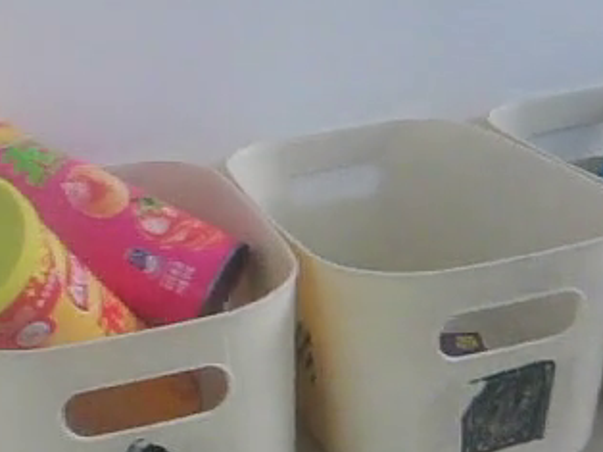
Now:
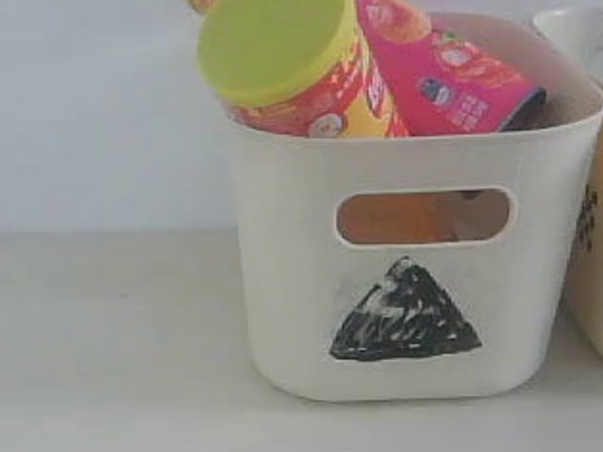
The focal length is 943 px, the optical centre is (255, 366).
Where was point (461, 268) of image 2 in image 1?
[195, 438]
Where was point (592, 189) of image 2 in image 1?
[304, 331]
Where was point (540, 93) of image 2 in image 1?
[242, 247]
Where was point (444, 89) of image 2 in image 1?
[151, 257]
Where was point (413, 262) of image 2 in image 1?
[148, 442]
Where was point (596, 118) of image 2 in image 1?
[289, 283]
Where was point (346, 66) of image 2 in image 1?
[41, 278]
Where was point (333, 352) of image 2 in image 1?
out of view
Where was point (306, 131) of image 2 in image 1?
[14, 342]
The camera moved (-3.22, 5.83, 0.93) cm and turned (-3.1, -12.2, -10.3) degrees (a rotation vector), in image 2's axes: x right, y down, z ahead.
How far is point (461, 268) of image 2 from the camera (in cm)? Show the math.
Same point in image 1: (195, 438)
Lens distortion: small
Corrected for the turn = (195, 438) rotated by (3.1, 12.2, 10.3) degrees = (388, 393)
Shift in y = 393 - 268 = 125 px
Pixels from centre = 393 - 366 = 27 px
Depth = (focal length * move down - pixels from centre * move ahead) / shift = (943 * 5.83 - 27 * 0.93) / 125 = (5497.69 - 25.11) / 125 = 5472.58 / 125 = 43.8 cm
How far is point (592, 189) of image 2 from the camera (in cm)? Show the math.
Same point in image 1: (304, 331)
Lens distortion: small
Corrected for the turn = (304, 331) rotated by (3.1, 12.2, 10.3) degrees = (521, 306)
Shift in y = 306 - 189 = 117 px
Pixels from centre = 306 - 366 = -60 px
Depth = (focal length * move down - pixels from centre * move ahead) / shift = (943 * 5.83 - (-60) * 0.93) / 117 = (5497.69 - (-55.8)) / 117 = 5553.49 / 117 = 47.5 cm
